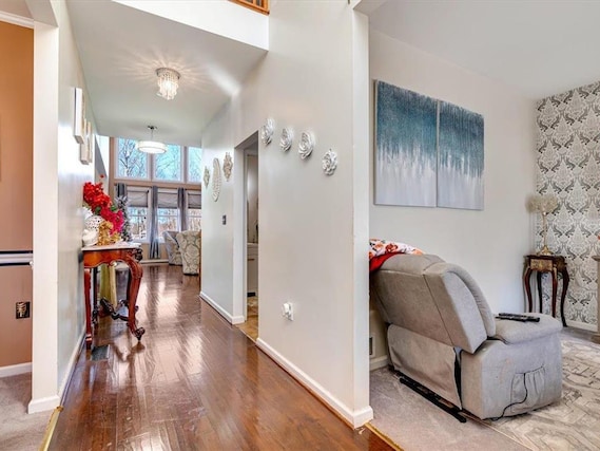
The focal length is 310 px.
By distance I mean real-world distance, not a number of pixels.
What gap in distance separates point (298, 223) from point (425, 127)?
1472 mm

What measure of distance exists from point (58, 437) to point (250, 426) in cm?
98

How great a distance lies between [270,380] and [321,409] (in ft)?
1.63

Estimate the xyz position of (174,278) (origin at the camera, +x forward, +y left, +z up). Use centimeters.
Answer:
(685, 274, -115)

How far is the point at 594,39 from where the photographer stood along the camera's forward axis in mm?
2641

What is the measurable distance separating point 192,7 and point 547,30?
9.44 ft

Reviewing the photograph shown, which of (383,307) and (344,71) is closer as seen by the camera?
(344,71)

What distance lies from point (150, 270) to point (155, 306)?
13.2ft

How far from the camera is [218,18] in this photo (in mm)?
2541

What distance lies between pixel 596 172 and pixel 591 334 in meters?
1.75

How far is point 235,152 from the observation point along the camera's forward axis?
3.64 meters

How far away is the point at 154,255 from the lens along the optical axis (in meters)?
9.68

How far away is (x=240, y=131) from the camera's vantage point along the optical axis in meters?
3.43

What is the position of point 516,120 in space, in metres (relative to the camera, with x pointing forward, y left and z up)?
(3.61, -2.53, 1.22)

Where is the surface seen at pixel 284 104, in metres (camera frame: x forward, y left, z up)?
(2.52, 0.13, 0.98)

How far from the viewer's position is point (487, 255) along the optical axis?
326cm

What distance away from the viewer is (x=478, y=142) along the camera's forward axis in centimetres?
317

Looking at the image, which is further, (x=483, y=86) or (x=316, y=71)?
(x=483, y=86)

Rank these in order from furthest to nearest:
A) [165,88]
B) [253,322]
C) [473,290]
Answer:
[253,322] > [165,88] > [473,290]

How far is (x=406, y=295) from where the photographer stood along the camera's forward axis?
1.96 metres

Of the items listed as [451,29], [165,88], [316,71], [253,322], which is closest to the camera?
[316,71]

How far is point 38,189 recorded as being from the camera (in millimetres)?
1842
